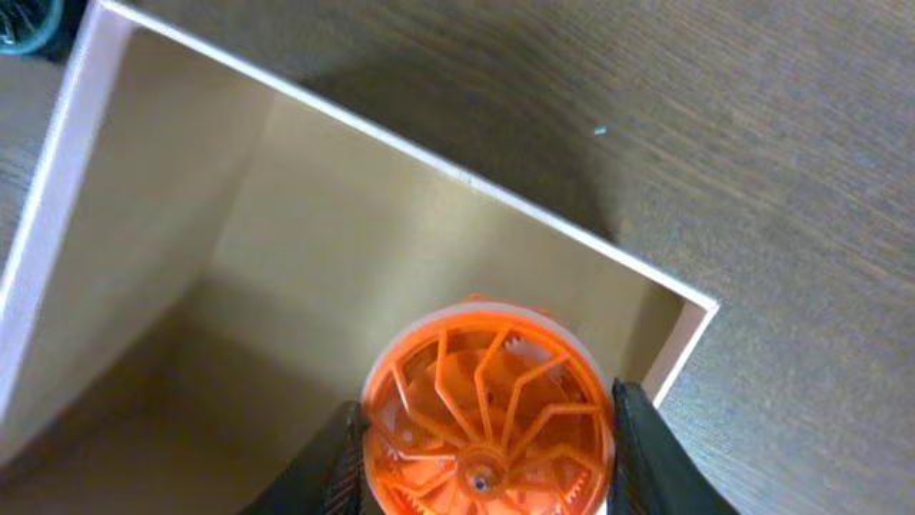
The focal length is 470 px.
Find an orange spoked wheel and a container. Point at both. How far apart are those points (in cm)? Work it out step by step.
Orange spoked wheel: at (488, 408), depth ≈ 8.4 cm
Container: at (249, 233), depth ≈ 23.7 cm
Difference in the image plane ≈ 11.7 cm
Depth difference = 23.7 − 8.4 = 15.3 cm
Total distance = √(difference in the image plane² + depth difference²) = √(11.7² + 15.3²) = 19.3 cm
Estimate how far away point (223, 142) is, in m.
0.20
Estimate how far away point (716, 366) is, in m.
0.22
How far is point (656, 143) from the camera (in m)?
0.21
